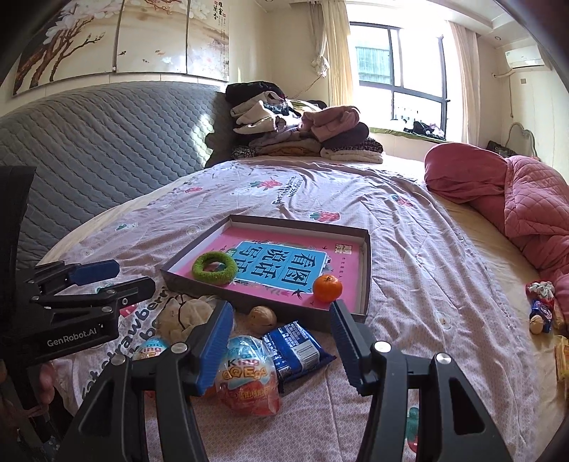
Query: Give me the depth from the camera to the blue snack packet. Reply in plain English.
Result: The depth of the blue snack packet is 7.6 inches.
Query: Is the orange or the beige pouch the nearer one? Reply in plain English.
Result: Comparing the orange and the beige pouch, the smaller distance from the camera belongs to the beige pouch.
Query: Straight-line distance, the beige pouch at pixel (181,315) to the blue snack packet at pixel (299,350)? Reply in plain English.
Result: The direct distance between the beige pouch and the blue snack packet works out to 5.0 inches.
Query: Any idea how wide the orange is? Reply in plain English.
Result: Measured across, the orange comes to 1.5 inches.
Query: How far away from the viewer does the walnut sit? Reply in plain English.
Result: The z-distance from the camera to the walnut is 9.0 inches.
